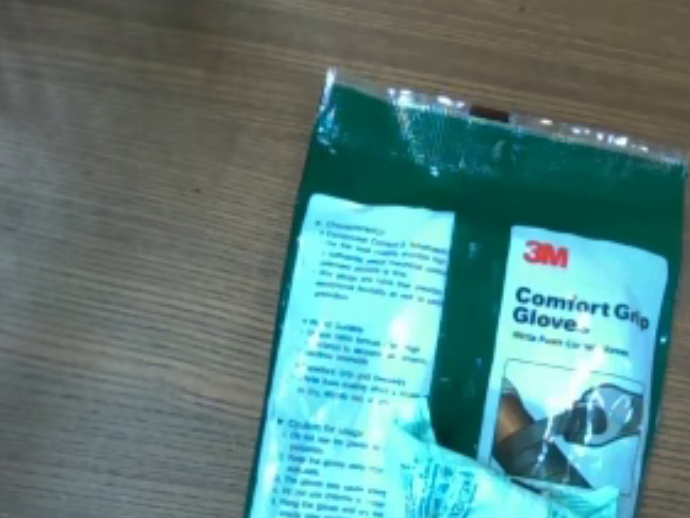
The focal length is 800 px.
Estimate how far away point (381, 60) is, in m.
0.29
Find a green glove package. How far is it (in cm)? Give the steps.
Pixel: (482, 276)
Edges: (270, 401), (642, 465)
Size in pixels = √((642 - 270)² + (465 - 401)²) = 377 px
True size ≈ 12.5 cm
Distance = focal length × true size / size in pixels = 800 × 12.5 / 377 = 26.5 cm
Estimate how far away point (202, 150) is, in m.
0.28
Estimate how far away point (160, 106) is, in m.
0.28
